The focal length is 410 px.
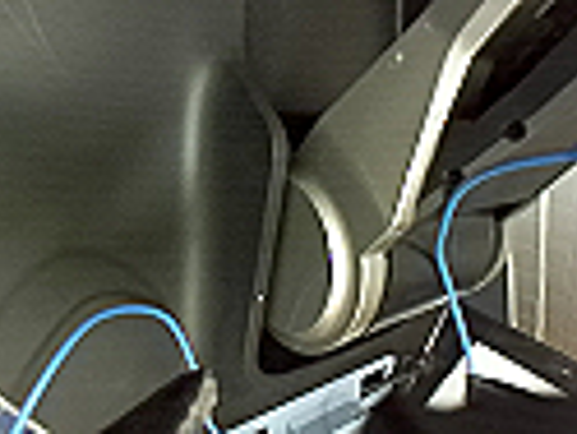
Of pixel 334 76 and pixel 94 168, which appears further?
pixel 334 76

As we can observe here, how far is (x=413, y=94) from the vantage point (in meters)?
0.204

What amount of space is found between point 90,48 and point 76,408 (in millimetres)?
203

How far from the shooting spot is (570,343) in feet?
5.507

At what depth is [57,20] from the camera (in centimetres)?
18.6

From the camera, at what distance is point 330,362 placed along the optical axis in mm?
364

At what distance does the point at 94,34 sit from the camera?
198 mm

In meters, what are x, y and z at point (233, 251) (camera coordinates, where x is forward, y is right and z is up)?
(0.260, -0.035, -0.022)

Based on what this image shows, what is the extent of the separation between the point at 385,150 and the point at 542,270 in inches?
61.25

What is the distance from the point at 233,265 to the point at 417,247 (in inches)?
4.44

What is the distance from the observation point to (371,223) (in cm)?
22.0

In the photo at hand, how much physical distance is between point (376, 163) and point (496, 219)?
13.7cm

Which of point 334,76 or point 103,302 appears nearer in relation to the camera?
point 103,302

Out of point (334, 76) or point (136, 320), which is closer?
point (136, 320)

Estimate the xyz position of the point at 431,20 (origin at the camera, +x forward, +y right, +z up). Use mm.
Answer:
(198, 65, 90)

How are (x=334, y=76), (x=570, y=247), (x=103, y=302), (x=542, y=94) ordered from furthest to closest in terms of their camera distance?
(x=570, y=247), (x=334, y=76), (x=103, y=302), (x=542, y=94)

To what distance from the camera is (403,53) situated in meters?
0.207

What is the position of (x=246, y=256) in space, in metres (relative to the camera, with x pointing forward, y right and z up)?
(0.257, -0.026, -0.025)

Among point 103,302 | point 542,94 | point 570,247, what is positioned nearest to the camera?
point 542,94

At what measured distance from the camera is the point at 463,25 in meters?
0.189

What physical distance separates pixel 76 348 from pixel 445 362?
84.8cm

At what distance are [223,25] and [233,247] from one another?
131 mm

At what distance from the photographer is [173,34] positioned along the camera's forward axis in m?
0.223
